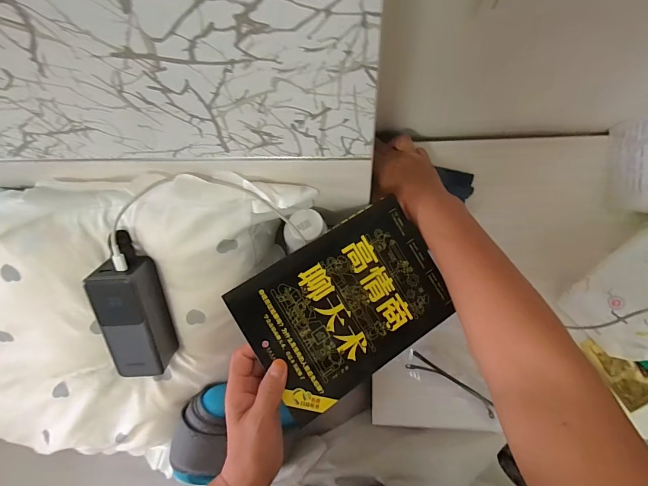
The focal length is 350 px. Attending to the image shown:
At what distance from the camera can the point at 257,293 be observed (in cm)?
34.2

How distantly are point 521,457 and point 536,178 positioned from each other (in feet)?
1.339

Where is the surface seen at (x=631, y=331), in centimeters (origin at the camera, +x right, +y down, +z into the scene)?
(35.6, 10.2, 41.1)

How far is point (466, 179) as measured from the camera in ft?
1.549

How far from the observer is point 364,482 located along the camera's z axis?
1.431ft

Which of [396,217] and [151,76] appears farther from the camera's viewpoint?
[396,217]

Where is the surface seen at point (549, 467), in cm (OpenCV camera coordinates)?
(14.4, 14.4, 22.7)

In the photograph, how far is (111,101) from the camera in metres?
0.234

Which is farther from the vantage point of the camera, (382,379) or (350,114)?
(382,379)

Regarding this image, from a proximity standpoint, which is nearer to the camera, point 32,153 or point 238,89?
point 238,89

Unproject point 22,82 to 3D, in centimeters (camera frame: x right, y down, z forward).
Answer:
(-18.8, -10.0, 22.1)

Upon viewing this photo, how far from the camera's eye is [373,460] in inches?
17.87

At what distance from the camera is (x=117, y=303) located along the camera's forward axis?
1.188 ft

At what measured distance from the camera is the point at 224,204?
0.351 m

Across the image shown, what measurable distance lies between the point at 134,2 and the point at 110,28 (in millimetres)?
24

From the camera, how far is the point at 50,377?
1.392 ft

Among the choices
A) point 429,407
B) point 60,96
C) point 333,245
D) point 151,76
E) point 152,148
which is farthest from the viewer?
point 429,407

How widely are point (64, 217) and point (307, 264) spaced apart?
0.262 m

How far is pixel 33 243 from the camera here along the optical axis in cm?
37.3

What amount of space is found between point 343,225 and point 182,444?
0.317 m

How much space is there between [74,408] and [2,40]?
0.404 m

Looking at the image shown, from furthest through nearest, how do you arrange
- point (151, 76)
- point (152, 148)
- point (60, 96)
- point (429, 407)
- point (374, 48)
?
point (429, 407) > point (152, 148) > point (60, 96) > point (151, 76) > point (374, 48)

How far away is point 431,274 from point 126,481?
0.656m
